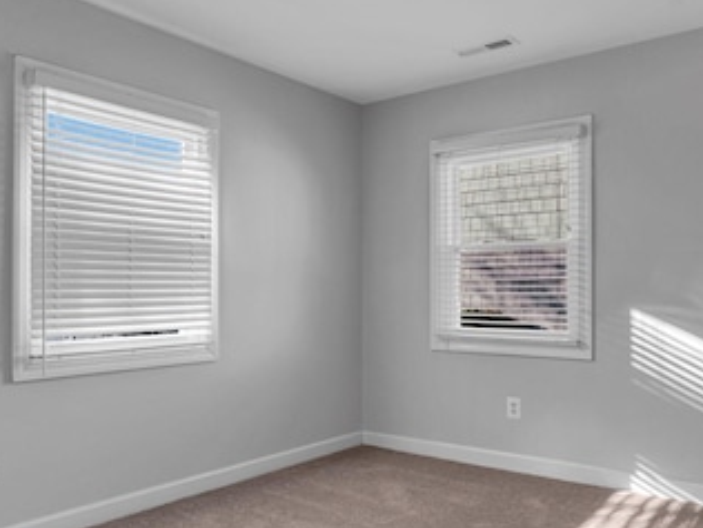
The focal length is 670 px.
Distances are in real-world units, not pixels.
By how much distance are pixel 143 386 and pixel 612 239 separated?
2.65 m

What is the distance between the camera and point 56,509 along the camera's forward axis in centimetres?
305

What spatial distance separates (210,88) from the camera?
3.83 m

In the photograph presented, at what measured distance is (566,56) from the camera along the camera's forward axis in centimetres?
389

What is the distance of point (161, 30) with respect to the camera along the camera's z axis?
357cm

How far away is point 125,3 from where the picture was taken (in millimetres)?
3265

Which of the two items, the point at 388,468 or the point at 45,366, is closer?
the point at 45,366

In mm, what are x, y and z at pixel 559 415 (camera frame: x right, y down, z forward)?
(1228, 894, 3844)

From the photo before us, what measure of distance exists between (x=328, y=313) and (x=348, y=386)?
0.57 metres

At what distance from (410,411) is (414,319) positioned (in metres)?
0.63

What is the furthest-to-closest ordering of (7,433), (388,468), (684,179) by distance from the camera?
(388,468), (684,179), (7,433)

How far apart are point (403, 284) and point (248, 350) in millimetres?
1221

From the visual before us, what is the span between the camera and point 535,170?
4062 mm

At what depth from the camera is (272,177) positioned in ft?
13.8

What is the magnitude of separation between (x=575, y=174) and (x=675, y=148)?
0.56 meters

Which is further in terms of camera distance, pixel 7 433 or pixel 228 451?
pixel 228 451

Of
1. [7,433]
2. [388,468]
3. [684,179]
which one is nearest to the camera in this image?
[7,433]

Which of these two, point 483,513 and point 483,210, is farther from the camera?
point 483,210

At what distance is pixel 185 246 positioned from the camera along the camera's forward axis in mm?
3630

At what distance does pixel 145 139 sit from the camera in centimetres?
348

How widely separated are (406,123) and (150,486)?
9.25 feet

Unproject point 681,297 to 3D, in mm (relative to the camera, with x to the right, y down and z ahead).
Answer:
(1744, 179, 3433)

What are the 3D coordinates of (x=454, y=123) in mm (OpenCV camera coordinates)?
(686, -916, 4381)
